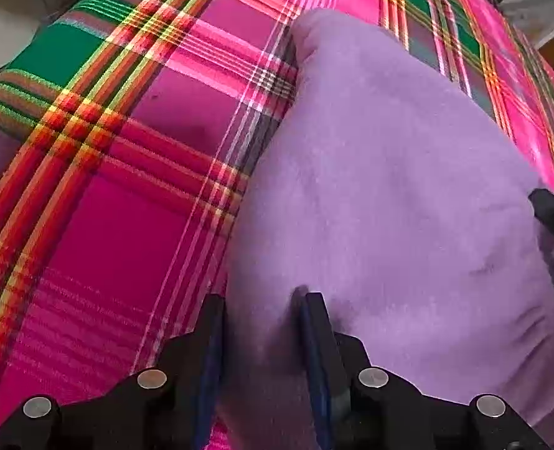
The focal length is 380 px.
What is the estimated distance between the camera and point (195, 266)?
5.32 inches

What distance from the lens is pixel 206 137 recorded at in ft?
0.510

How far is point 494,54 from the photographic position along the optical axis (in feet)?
1.272

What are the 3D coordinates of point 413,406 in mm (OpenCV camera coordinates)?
(28, 37, 69)

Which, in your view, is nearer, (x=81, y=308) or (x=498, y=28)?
(x=81, y=308)

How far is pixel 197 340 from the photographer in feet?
0.306

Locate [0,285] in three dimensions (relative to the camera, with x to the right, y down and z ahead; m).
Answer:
(-0.089, 0.021, 0.101)

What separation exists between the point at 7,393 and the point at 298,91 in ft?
0.552

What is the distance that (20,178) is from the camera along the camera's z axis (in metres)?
0.114

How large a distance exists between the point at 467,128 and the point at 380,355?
142 mm

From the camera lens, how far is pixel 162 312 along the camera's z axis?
0.406ft

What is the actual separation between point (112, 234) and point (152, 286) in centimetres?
2.3

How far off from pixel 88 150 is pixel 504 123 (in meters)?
0.347

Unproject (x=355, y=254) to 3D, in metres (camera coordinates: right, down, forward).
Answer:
(0.030, 0.011, 0.148)

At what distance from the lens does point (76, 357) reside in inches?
4.15

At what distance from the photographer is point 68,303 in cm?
11.0

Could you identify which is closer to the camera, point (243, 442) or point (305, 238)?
point (243, 442)

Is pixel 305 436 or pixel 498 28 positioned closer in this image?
pixel 305 436

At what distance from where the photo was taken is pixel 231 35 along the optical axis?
184mm

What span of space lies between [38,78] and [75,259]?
79mm

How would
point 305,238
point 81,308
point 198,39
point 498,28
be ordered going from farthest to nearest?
1. point 498,28
2. point 198,39
3. point 305,238
4. point 81,308

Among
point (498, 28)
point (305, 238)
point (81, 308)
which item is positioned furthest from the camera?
point (498, 28)

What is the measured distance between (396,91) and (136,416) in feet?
0.614
